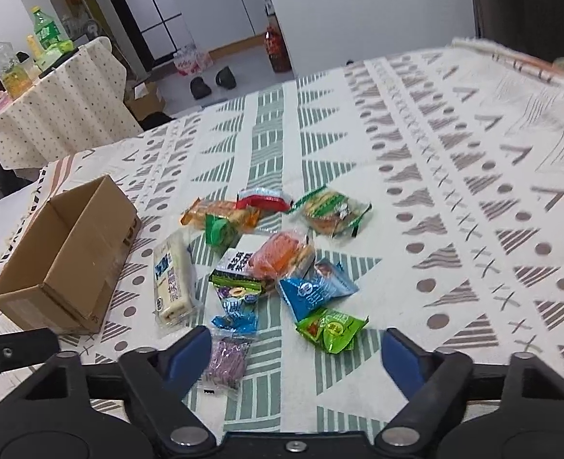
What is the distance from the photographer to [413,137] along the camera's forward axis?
1.511 feet

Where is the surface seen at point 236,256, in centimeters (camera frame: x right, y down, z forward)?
(-4.6, 2.7, 36.7)

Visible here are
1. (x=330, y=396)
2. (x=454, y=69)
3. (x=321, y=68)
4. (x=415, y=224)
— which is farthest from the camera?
(x=321, y=68)

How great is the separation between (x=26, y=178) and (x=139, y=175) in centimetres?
102.8

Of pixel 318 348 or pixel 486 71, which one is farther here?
pixel 486 71

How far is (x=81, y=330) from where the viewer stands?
38.6 centimetres

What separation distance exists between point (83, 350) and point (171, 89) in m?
2.494

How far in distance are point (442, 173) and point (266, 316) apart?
0.261m

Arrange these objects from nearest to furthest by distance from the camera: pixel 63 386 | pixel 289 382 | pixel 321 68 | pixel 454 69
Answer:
pixel 63 386
pixel 289 382
pixel 454 69
pixel 321 68

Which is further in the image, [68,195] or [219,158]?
[219,158]

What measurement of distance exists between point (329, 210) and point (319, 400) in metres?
0.198

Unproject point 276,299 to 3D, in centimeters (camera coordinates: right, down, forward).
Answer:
(-0.5, 6.7, 34.2)

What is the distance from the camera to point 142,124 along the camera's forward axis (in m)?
1.774

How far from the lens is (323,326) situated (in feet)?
0.916

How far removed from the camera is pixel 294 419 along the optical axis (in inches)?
9.99

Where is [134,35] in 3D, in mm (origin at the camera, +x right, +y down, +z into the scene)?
(-1458, -1902, 2950)

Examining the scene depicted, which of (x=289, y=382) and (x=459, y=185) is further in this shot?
(x=459, y=185)

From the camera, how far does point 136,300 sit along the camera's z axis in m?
0.405

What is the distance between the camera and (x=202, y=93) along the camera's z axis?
212.3cm

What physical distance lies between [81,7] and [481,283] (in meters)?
3.758

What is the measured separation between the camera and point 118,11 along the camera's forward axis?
2723 millimetres

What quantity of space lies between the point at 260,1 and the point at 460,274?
274.9 centimetres

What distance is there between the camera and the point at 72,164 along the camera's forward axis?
33.20 inches
